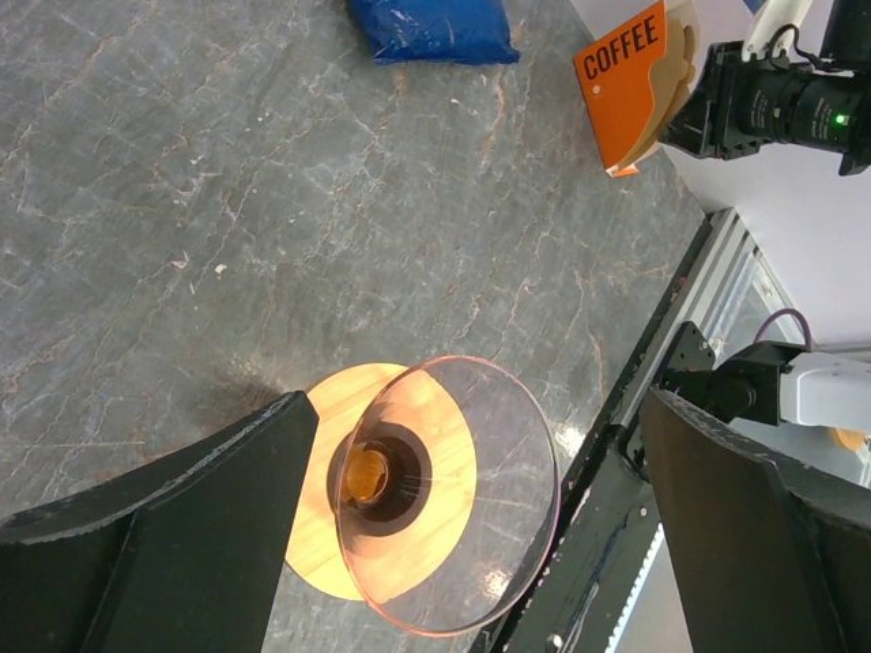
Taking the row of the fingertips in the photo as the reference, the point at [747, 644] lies below it.
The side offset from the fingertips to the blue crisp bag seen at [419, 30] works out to 4.8 cm left.
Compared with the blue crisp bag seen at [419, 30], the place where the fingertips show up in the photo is lower.
